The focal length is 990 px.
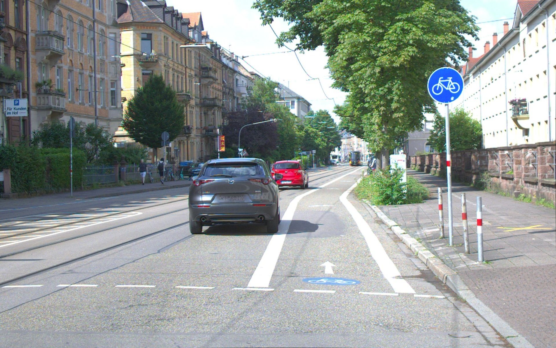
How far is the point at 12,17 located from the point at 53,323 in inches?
2091

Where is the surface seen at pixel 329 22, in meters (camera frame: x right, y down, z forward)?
(2.49, -6.81, 46.00)

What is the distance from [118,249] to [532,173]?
51.6ft

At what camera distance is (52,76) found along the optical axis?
65312 millimetres

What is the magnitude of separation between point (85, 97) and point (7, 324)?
212ft

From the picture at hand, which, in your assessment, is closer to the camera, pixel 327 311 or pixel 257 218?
pixel 327 311

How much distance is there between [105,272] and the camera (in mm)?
13219

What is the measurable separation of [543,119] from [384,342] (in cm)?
5920

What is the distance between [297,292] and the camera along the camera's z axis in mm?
11333

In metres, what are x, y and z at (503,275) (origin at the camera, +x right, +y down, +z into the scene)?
(2.79, 1.28, 12.15)

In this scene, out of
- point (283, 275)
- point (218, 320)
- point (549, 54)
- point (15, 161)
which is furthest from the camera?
point (549, 54)

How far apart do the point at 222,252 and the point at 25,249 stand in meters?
3.76

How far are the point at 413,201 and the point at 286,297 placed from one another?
64.5ft

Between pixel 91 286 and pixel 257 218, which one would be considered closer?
pixel 91 286

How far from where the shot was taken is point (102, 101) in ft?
253

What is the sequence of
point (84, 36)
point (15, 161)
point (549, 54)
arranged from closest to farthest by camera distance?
point (15, 161)
point (549, 54)
point (84, 36)

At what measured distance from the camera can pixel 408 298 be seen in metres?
11.1

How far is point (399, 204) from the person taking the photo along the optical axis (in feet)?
96.9

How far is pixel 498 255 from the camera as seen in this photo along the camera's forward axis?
14.1m

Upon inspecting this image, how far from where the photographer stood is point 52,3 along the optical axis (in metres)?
65.6

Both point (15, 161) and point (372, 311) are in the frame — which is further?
point (15, 161)

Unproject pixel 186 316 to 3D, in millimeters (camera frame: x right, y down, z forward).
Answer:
(-871, 1398, 9579)

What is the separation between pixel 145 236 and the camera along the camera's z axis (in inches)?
777
